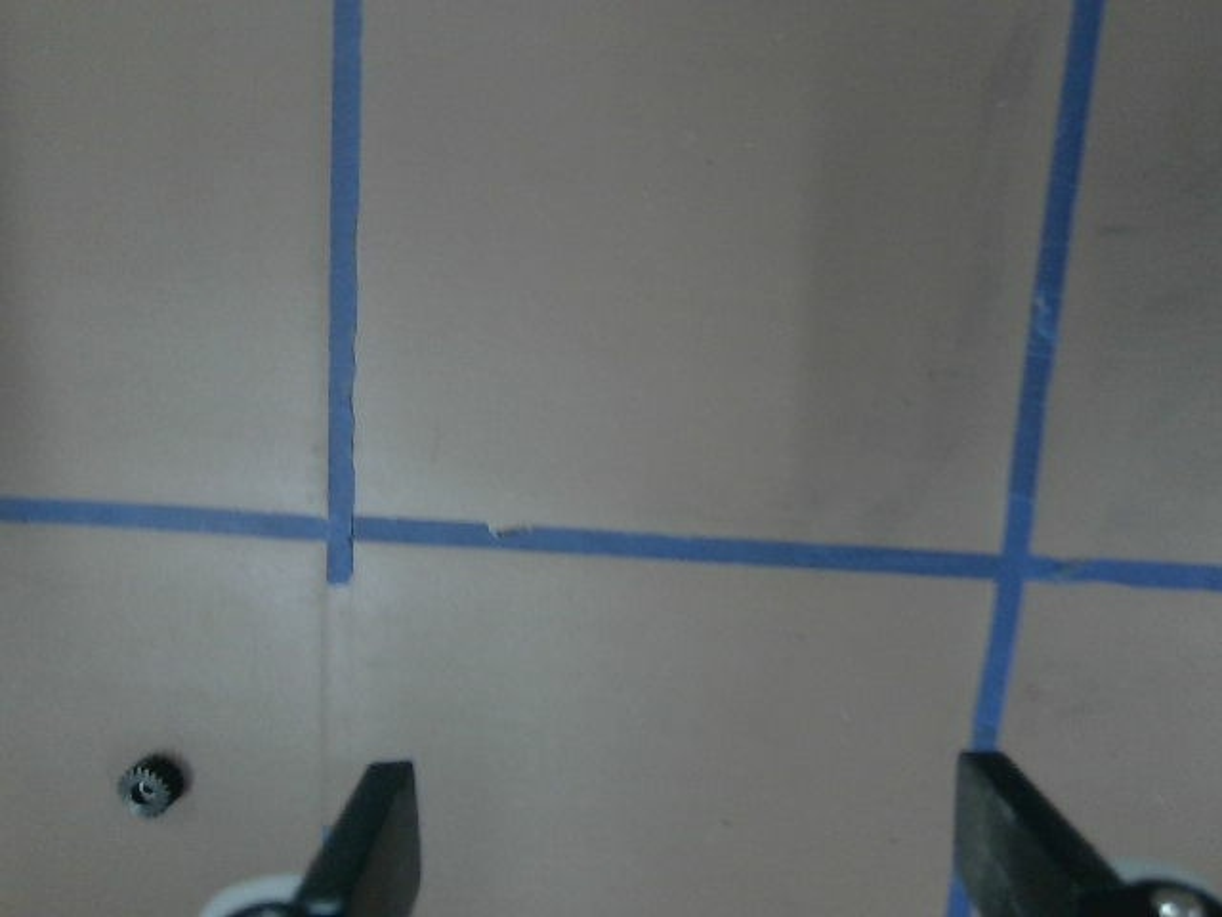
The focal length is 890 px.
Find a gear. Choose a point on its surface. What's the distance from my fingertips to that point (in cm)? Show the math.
Where the fingertips would meet: pixel (680, 778), depth: about 16.0 cm
Gear: pixel (149, 784), depth: about 34.2 cm
Ahead = object depth - fingertip depth = 34.2 - 16.0 = 18.2 cm
Right of the fingertips: about -19.1 cm
Down from the fingertips: about 6.8 cm
Total distance = sqrt(ahead^2 + right^2 + down^2) = sqrt(18.2^2 + (-19.1)^2 + 6.8^2) = 27.2 cm
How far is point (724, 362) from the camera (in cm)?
31.2
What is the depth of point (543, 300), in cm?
31.1
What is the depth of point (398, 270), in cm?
31.1
